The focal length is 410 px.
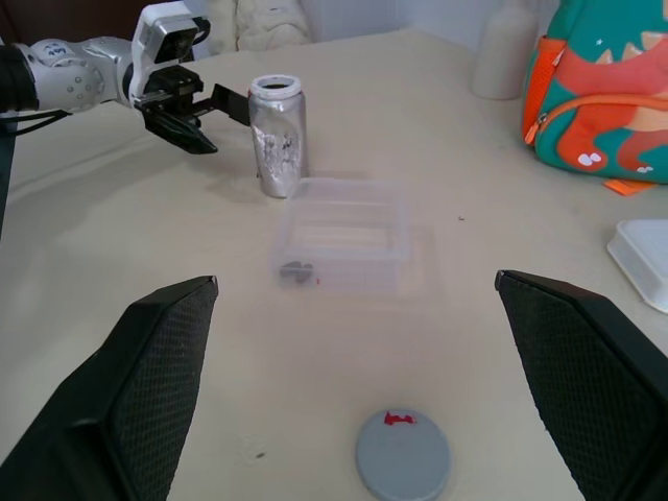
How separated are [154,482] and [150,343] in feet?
0.074

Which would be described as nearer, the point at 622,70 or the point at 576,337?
the point at 576,337

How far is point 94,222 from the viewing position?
0.390m

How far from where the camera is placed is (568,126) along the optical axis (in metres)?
0.429

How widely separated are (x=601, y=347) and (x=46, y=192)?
1.650 ft

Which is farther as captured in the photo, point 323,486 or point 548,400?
point 323,486

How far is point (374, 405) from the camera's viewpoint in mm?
241

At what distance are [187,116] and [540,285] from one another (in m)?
0.392

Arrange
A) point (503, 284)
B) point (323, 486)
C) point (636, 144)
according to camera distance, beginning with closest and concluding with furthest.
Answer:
point (503, 284) → point (323, 486) → point (636, 144)

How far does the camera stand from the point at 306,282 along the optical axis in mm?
325

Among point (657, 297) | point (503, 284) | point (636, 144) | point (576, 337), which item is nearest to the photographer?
point (576, 337)

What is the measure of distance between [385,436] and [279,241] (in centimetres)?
17.9

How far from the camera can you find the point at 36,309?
30.9 centimetres

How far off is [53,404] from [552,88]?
0.504 meters

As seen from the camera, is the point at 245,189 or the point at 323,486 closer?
the point at 323,486

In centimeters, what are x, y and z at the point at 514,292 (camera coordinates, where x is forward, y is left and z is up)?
(9.4, -4.3, -1.1)

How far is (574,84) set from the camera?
0.421m

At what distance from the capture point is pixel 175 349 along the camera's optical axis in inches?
2.96

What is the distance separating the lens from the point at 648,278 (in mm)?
301

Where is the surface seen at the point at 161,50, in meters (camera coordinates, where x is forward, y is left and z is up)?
(0.356, 0.143, 0.168)

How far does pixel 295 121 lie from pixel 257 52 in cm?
54.2

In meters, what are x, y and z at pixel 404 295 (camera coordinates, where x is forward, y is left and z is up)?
(0.313, -0.059, -0.038)

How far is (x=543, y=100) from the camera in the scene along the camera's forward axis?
1.462 ft
